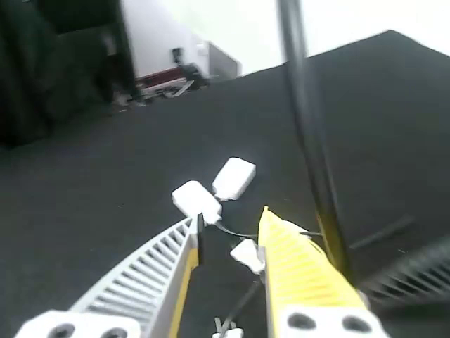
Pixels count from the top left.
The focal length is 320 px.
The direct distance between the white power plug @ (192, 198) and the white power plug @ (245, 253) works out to 87 mm.
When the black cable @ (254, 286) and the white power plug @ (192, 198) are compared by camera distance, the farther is the white power plug.
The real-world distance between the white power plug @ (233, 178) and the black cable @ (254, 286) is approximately 129 mm.
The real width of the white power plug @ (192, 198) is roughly 38 mm.
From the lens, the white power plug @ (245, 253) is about 320 mm away.
